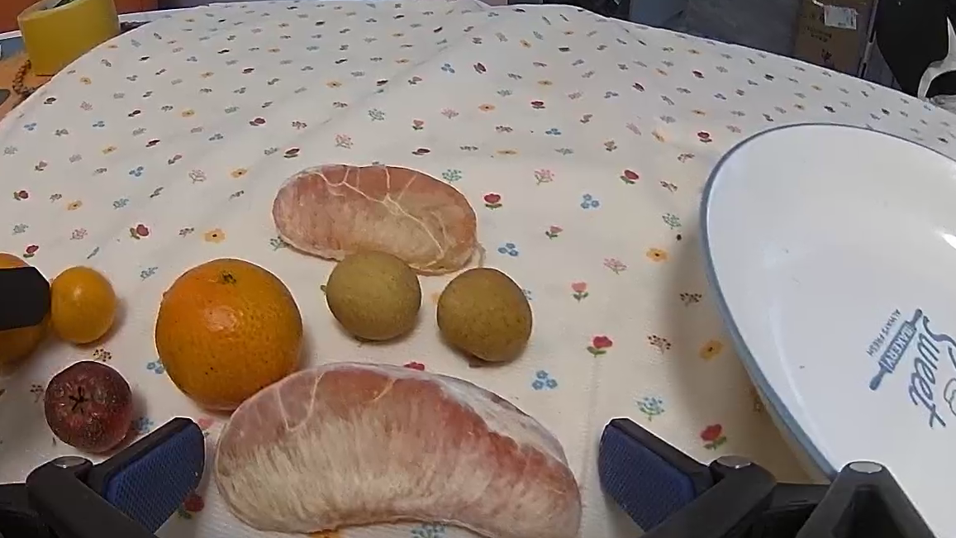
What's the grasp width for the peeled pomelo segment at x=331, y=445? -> ~3.7 cm
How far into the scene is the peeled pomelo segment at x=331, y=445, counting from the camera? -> ~13.9 cm
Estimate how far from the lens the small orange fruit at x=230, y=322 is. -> ~15.4 cm
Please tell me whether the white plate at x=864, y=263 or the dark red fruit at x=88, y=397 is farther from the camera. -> the white plate
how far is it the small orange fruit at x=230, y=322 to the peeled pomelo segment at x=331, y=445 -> ~4.2 cm
